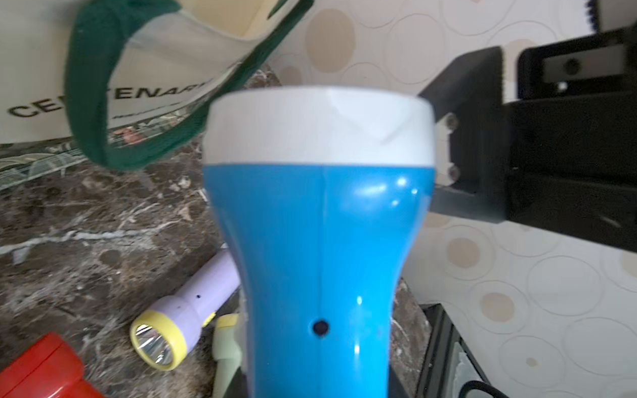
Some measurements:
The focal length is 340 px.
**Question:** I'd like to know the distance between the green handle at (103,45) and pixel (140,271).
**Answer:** The 3D distance between the green handle at (103,45) and pixel (140,271) comes to 8.8 in.

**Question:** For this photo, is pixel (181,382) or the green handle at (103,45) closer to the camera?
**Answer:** Of the two, pixel (181,382) and the green handle at (103,45), the one nearest the camera is the green handle at (103,45).

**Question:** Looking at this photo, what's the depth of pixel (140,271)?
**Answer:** Seen from the camera, pixel (140,271) lies at a depth of 11.5 in.

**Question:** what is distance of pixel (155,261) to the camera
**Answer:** The depth of pixel (155,261) is 12.1 in.

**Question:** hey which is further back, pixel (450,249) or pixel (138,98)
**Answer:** Out of pixel (450,249) and pixel (138,98), the one further from the camera is pixel (450,249).

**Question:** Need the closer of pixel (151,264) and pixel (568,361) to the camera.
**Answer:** Of the two, pixel (151,264) and pixel (568,361), the one nearest the camera is pixel (151,264).

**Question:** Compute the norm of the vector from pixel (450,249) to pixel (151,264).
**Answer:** The segment joining pixel (450,249) and pixel (151,264) has a length of 20.8 in.

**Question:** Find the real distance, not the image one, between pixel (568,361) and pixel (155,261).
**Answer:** Measured in 3D, the distance from pixel (568,361) to pixel (155,261) is 27.4 in.

